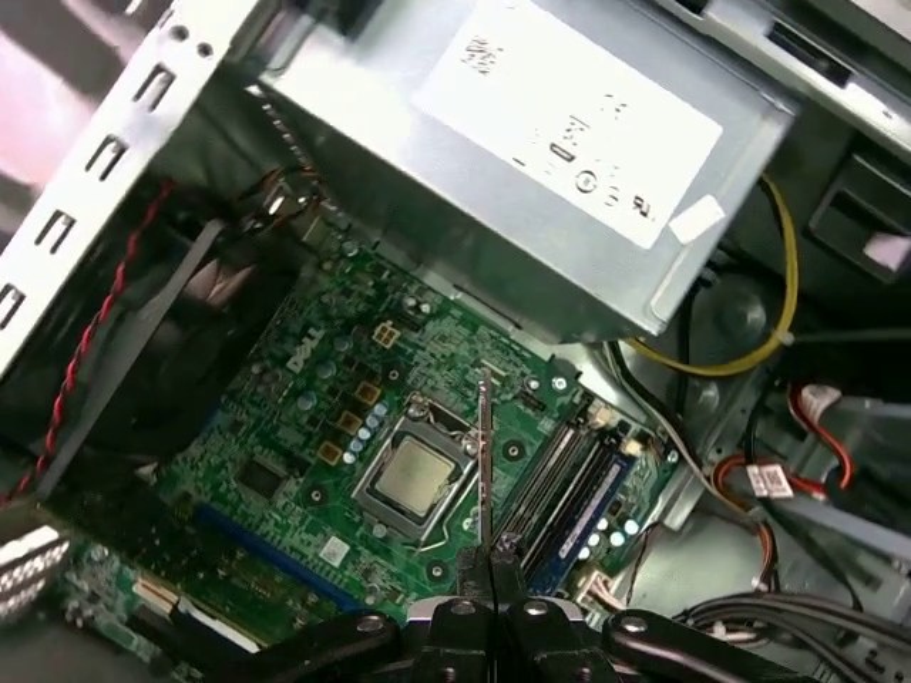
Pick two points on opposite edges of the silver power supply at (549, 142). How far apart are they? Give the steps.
Actual span ≈ 11.8 cm
Endpoints: (364, 27), (714, 245)
Span in the image = √((714 - 364)² + (245 - 27)²) = 412 px
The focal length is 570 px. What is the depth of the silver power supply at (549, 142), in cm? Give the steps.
Depth = focal length × actual span / span in the image = 570 × 11.8 / 412 = 16.3 cm
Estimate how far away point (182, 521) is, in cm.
27.0
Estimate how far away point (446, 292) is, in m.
0.308
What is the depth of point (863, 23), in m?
0.151
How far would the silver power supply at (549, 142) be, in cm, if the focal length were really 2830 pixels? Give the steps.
Depth = focal length × actual span / span in the image = 2830 × 11.8 / 412 = 81.1 cm
